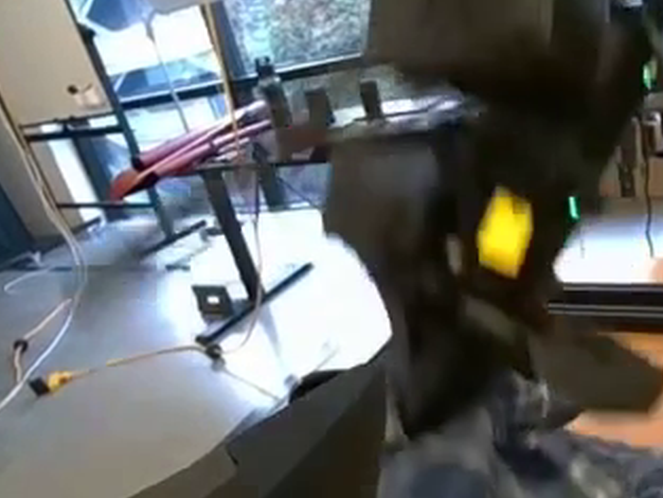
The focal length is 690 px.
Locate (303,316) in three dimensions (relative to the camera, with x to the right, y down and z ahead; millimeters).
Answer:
(-113, 320, 3300)

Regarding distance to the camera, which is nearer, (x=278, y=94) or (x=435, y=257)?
(x=435, y=257)

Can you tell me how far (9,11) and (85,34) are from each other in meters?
0.501

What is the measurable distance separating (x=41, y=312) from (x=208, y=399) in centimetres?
195.3

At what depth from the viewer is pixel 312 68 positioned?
13.882 feet

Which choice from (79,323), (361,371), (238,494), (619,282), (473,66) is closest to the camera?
(238,494)

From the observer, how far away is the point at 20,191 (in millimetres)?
5417

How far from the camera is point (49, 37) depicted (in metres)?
4.598

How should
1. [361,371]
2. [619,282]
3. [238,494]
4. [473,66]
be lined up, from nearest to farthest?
1. [238,494]
2. [361,371]
3. [473,66]
4. [619,282]

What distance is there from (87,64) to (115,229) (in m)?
1.402

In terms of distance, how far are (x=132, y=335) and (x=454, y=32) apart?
11.915ft

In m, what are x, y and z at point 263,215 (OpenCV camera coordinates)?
(-0.434, -0.228, 4.902)

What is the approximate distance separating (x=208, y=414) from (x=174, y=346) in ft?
2.452

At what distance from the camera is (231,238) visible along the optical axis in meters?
3.449

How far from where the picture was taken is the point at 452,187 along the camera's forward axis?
22.5 centimetres

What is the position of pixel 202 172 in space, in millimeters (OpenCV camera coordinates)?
(-486, -296, 2859)

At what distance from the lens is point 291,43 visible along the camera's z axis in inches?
167.10

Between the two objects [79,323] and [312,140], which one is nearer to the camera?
[312,140]

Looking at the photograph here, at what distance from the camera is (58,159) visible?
5.273 meters

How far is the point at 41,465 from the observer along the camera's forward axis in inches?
106.47

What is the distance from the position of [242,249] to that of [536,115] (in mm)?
3325

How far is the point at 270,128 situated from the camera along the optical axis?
9.556ft

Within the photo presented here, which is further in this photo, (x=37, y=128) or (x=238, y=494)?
(x=37, y=128)
